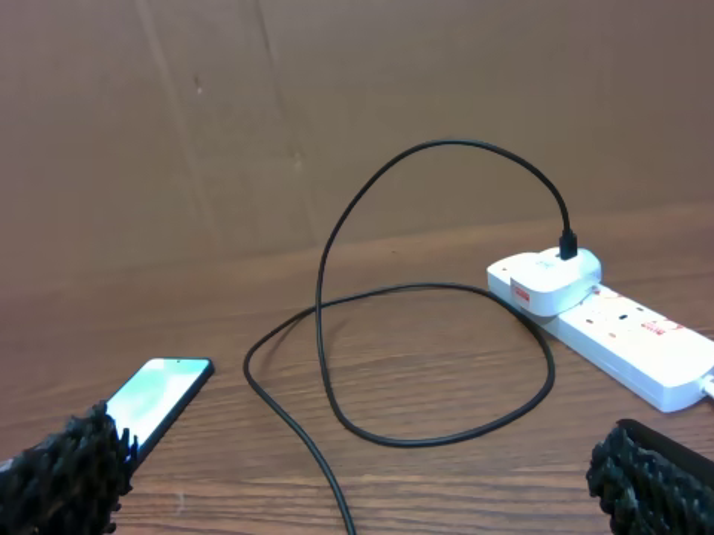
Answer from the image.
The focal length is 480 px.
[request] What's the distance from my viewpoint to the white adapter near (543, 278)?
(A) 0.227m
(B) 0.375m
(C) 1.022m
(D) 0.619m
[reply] (B)
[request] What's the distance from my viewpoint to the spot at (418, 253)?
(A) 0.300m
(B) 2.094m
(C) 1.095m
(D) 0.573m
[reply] (D)
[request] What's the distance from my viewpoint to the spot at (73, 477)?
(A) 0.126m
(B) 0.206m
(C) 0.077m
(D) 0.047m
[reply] (C)
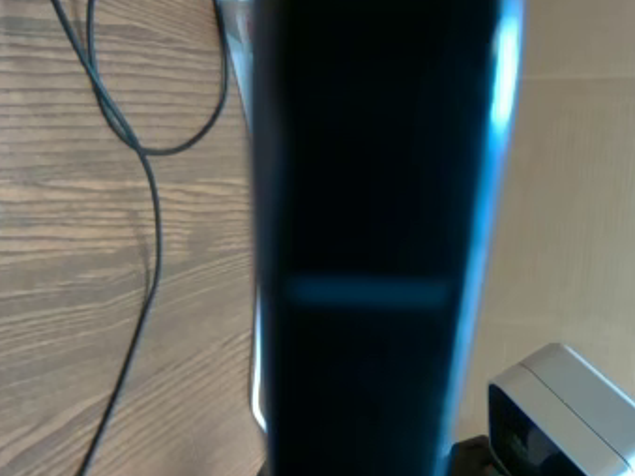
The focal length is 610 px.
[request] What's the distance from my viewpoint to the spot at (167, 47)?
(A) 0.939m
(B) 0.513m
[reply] (B)
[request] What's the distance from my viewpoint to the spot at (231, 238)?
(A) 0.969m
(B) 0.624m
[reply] (B)
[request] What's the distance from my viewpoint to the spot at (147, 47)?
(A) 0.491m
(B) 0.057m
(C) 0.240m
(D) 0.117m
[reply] (A)
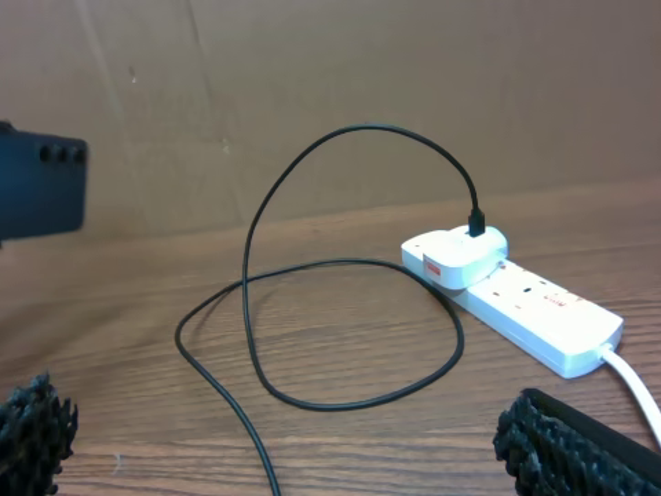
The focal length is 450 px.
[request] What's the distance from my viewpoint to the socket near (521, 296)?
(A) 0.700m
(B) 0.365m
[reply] (B)
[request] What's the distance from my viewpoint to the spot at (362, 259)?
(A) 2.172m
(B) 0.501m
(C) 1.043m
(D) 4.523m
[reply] (B)
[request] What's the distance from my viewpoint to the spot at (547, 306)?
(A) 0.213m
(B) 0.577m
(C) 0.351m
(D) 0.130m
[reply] (C)
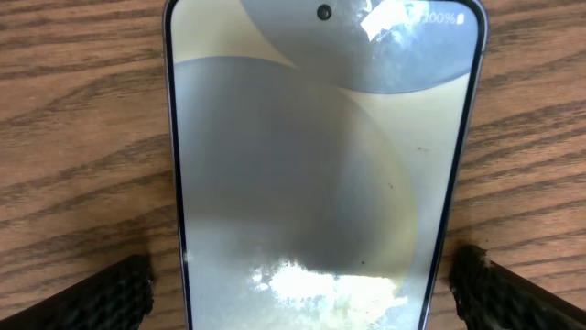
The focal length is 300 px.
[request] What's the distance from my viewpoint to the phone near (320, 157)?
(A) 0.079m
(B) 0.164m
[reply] (A)
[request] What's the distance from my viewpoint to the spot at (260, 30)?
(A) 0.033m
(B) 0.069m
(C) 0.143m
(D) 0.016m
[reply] (B)
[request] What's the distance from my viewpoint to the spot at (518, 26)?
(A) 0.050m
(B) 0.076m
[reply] (B)
